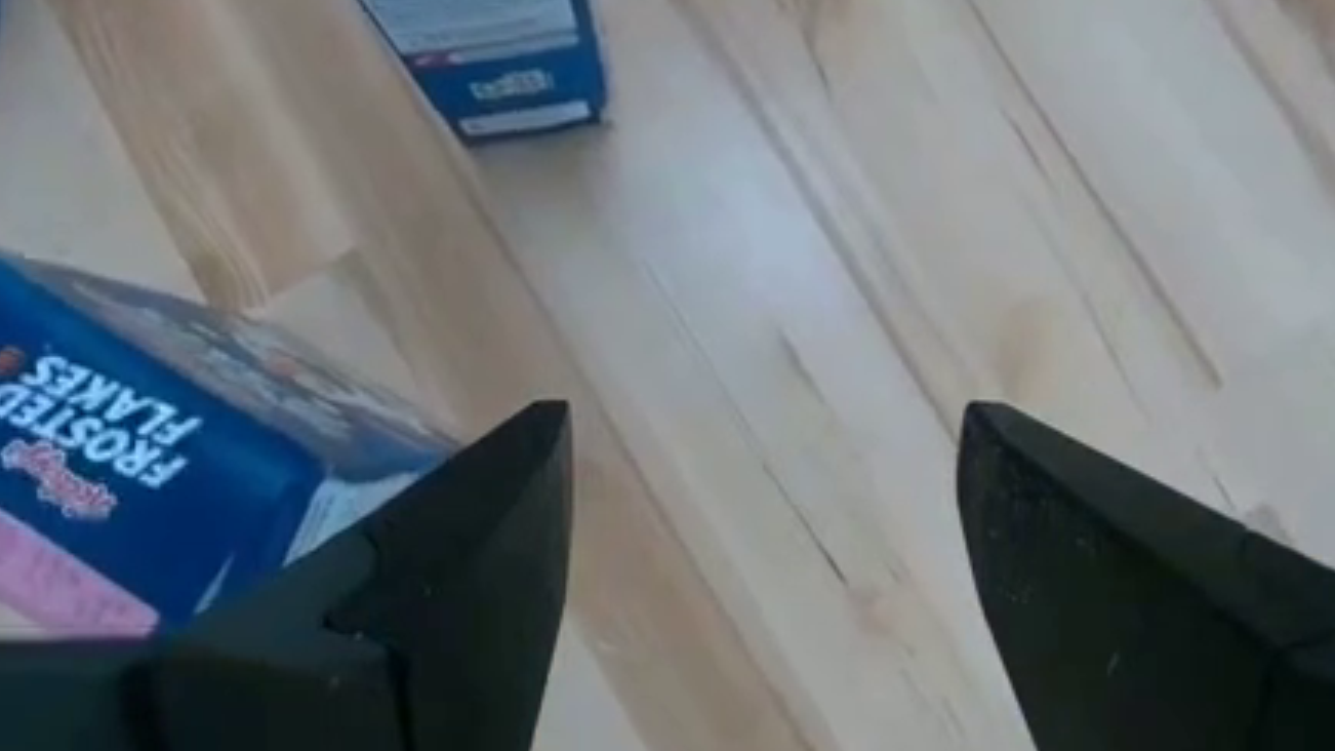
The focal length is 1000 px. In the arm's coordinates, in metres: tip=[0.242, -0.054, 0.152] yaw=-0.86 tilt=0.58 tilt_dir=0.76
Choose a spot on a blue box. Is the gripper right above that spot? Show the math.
Blue box: pixel (93, 438)
Spot straight below the gripper: (739, 474)
Error right in the image ≈ -0.099 m
Error up in the image ≈ 0.002 m
Image right, in the arm's axes = (cos(yaw), sin(yaw)) = (cos(-0.86), sin(-0.86)) = (0.652, -0.758)
Image up, in the arm's axes = (-sin(yaw), cos(yaw)) = (0.758, 0.652)
Move = error right × image right + error up × image up = -0.099 × (0.652, -0.758) + 0.002 × (0.758, 0.652) = (-0.063, 0.076) m
Target = tip + move = (0.242, -0.054) + (-0.063, 0.076) = (0.179, 0.022) m
Distance to move = √((-0.063)² + 0.076²) = 0.099 m
Lined up (within 0.02 m)? 0.099 ≥ 0.02, so no
